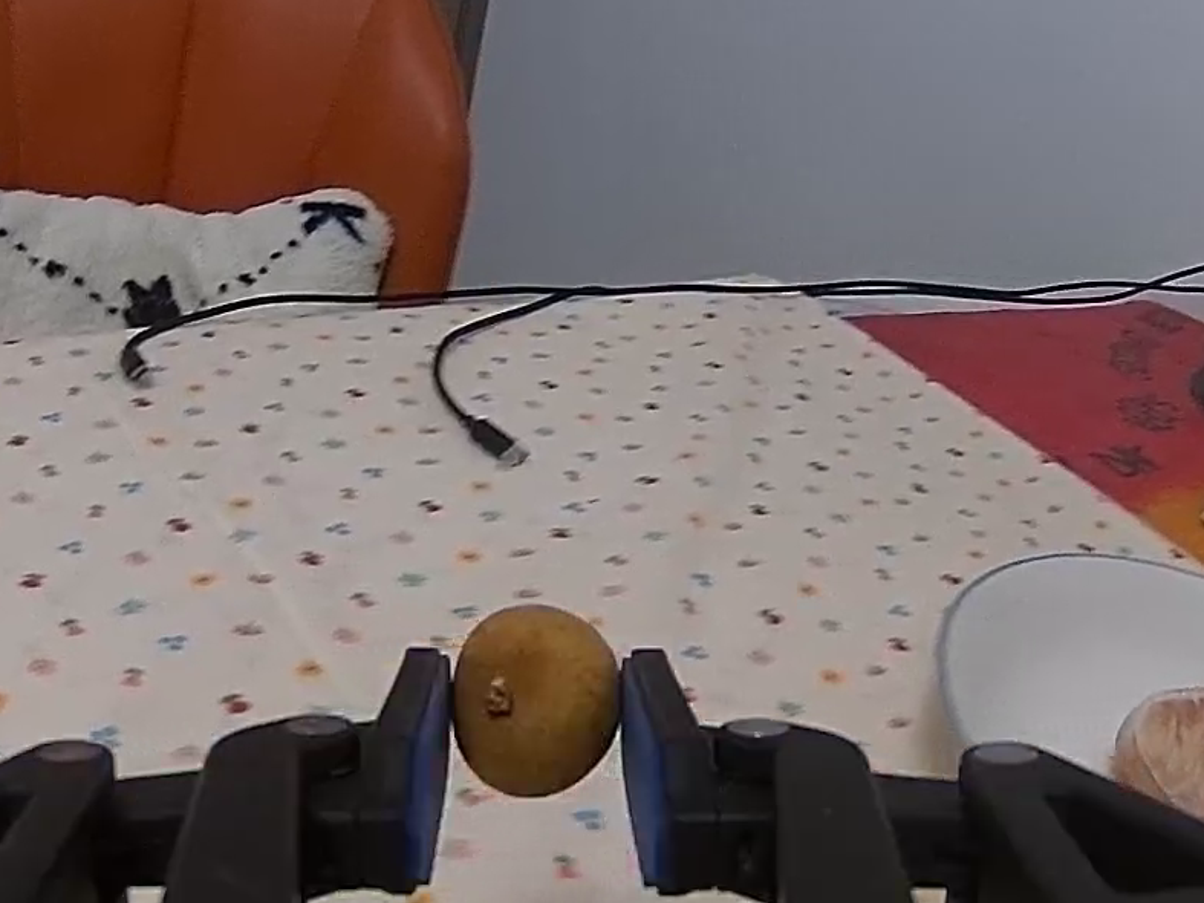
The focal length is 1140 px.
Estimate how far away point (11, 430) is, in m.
0.39
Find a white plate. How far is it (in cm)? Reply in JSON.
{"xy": [1050, 652], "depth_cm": 34.2}
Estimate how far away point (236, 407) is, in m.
0.44
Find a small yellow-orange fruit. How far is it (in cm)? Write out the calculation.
Pixel: (539, 680)
Edges: (535, 605), (535, 796)
Size in the image = 796 - 605 = 191 px
True size ≈ 2.6 cm
Depth = focal length · true size / size in the image = 1140 · 2.6 / 191 = 15.5 cm
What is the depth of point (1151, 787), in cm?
17.0
